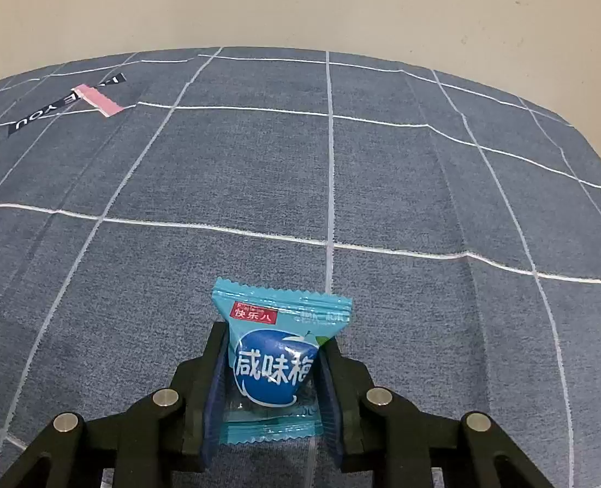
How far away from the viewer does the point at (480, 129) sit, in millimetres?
Approximately 262 mm

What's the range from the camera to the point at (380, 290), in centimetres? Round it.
Approximately 15 cm

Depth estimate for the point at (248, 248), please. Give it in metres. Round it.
Approximately 0.16 m

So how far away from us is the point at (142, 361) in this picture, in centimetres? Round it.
Approximately 12 cm

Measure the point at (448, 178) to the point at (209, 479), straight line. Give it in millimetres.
Approximately 212 mm

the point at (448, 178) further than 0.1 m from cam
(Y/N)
Y

